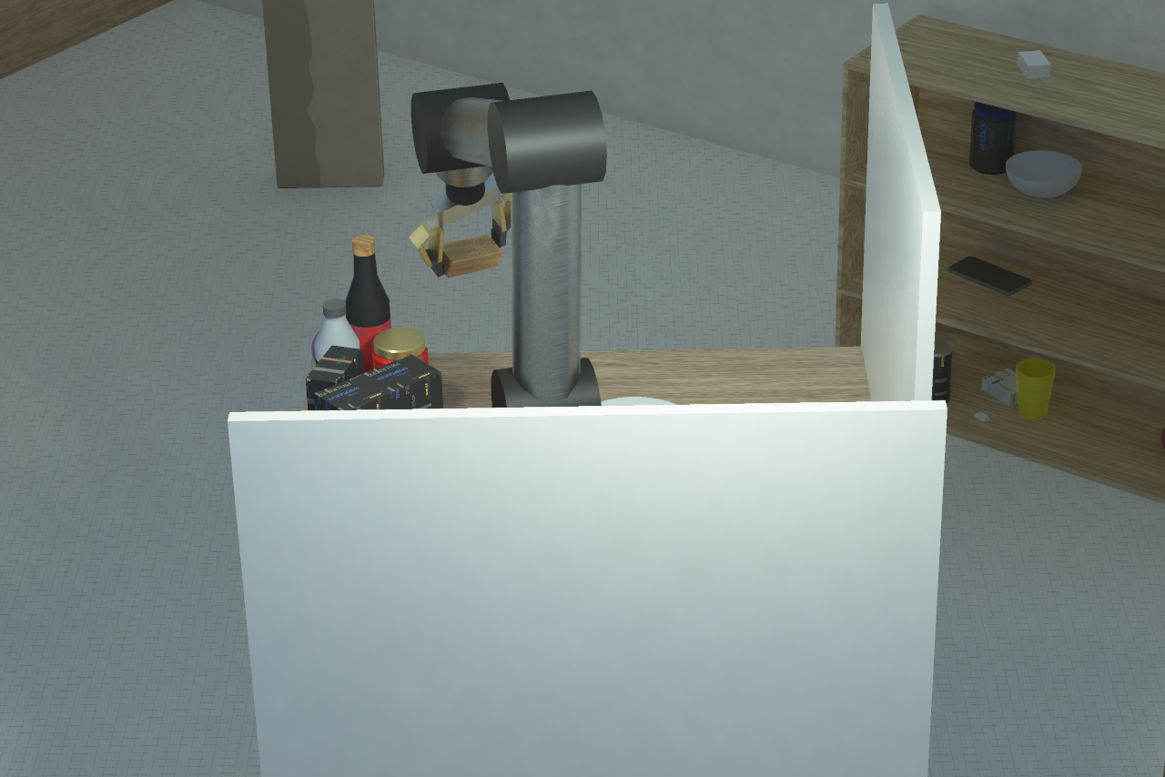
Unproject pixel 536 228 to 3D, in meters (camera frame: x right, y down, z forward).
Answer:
(-0.053, -0.184, 3.214)

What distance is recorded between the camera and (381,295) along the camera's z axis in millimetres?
3735

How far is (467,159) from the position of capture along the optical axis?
137.31 inches

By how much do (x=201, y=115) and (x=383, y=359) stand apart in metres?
3.343

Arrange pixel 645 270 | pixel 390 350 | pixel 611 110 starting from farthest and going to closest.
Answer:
pixel 611 110, pixel 645 270, pixel 390 350

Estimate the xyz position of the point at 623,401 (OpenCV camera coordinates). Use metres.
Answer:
(0.056, 0.018, 3.751)

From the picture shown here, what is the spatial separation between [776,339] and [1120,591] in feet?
3.646

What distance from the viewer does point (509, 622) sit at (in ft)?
10.627

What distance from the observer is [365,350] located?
3757 millimetres

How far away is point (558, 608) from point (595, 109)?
0.577 m

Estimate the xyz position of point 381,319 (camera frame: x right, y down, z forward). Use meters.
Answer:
(-0.269, -0.092, 3.742)

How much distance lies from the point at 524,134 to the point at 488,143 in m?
0.167

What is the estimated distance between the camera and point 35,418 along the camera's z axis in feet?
18.417

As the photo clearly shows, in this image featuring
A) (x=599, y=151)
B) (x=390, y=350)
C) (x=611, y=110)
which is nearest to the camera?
(x=599, y=151)

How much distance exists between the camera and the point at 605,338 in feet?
19.216

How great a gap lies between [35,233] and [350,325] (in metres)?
2.769

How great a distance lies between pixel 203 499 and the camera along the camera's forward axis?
533.3 cm

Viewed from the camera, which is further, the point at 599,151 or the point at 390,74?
the point at 390,74

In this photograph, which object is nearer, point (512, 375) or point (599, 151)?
point (599, 151)

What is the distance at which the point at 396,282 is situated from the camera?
6.098 m

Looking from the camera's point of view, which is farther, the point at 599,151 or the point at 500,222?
the point at 500,222

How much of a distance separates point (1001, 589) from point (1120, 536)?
0.295 meters

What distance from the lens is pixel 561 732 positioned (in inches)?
130.62
